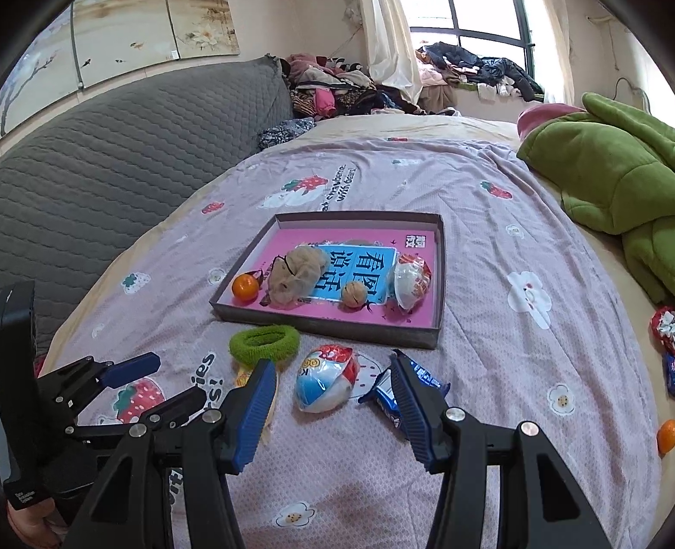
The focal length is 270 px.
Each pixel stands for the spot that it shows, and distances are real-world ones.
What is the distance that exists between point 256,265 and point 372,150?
572 millimetres

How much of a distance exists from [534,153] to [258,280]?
0.750 meters

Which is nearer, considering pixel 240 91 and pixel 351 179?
pixel 351 179

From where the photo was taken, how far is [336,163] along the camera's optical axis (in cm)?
71.8

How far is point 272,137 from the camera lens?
121.1 centimetres

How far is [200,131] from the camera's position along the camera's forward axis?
898mm

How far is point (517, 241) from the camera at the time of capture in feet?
1.167

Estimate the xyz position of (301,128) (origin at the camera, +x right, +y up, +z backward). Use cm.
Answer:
(-19.4, 80.6, -129.1)

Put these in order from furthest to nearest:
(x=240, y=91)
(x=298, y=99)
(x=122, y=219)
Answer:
(x=298, y=99)
(x=240, y=91)
(x=122, y=219)

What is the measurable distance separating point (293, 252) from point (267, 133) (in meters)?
1.192

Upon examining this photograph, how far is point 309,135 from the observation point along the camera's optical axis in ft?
3.999

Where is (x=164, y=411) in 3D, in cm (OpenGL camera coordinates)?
(-10.8, -8.2, -12.1)

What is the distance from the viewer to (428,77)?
1.846 m

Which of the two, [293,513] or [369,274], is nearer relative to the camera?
[293,513]

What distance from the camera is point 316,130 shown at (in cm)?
128.9

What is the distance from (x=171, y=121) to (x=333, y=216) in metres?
0.873

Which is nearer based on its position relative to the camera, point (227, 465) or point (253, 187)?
point (227, 465)

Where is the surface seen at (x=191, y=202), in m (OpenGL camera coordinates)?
(-0.480, 0.246, -0.758)

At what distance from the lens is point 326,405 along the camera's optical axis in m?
0.202

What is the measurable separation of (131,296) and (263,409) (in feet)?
1.691

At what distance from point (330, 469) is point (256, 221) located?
48.9cm

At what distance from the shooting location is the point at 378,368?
25.0cm

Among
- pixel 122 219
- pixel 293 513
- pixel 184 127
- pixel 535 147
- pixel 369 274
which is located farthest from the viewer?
pixel 184 127
